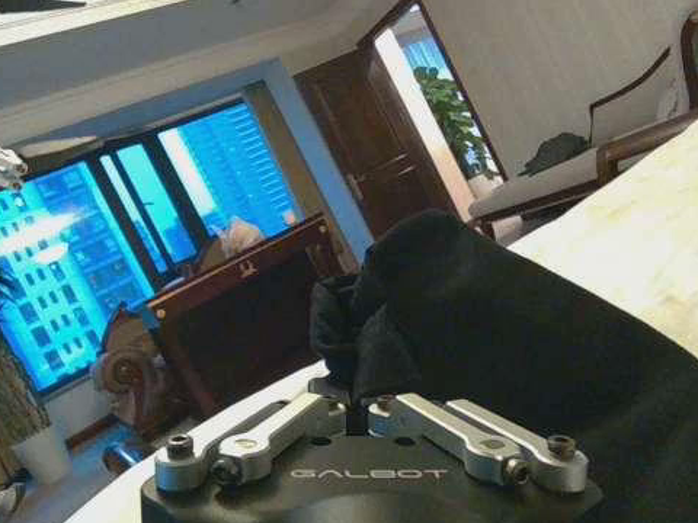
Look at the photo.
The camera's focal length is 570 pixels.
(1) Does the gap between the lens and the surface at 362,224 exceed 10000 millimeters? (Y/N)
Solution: N
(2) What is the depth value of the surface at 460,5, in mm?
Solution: about 4229 millimeters
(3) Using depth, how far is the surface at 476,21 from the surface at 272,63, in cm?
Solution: about 174.6 centimeters
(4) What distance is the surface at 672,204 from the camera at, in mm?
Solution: about 622 millimeters
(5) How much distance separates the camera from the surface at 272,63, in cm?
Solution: about 489.1 centimeters
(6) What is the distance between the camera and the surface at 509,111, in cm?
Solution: about 430.0 centimeters
